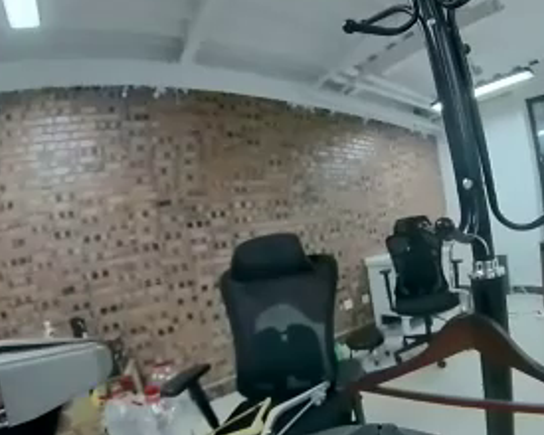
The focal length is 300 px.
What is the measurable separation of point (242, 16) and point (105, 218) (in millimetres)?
2267

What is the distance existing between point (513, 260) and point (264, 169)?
4.37 m

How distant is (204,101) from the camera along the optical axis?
334.2 centimetres

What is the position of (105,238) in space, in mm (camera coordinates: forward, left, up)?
(2694, 1474, -143)

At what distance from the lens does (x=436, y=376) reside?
2.15 metres

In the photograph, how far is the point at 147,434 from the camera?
5.357ft

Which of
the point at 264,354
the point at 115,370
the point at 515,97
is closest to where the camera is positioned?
the point at 264,354

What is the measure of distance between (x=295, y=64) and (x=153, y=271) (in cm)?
293.9

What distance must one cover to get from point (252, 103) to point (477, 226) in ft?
11.49

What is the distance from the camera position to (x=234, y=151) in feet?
11.18

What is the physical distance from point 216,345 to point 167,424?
4.056 feet

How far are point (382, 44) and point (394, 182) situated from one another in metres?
2.19

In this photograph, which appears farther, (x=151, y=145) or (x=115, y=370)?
(x=151, y=145)

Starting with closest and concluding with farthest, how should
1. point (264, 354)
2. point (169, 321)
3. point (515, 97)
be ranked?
1. point (264, 354)
2. point (169, 321)
3. point (515, 97)

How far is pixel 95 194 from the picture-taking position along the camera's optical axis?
2.72 m

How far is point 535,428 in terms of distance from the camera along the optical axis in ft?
3.51

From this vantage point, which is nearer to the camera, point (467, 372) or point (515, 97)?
point (467, 372)

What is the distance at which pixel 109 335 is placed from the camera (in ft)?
8.27

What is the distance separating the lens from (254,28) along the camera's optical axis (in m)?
3.12

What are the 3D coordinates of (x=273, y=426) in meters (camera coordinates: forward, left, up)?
(1.086, 0.040, -0.844)

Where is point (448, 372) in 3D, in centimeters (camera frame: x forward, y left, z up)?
(214.7, -152.4, -139.9)

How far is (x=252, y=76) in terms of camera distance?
143.25 inches

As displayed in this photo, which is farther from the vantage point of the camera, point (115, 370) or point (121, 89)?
point (121, 89)
